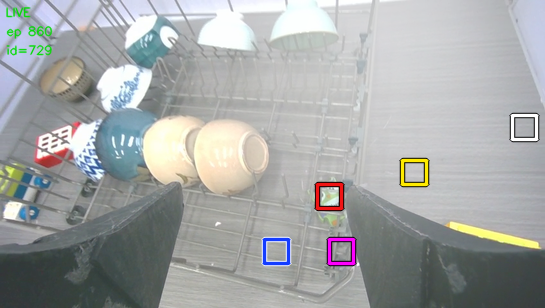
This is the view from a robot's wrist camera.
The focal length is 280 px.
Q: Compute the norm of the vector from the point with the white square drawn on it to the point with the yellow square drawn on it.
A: 0.188 m
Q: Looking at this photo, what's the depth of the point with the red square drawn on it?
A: 0.425 m
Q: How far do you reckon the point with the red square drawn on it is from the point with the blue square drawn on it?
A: 0.117 m
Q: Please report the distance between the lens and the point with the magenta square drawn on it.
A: 0.402 m
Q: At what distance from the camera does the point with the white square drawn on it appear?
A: 0.433 m
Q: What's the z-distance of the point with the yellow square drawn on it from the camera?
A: 0.436 m
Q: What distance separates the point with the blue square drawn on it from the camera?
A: 0.422 m
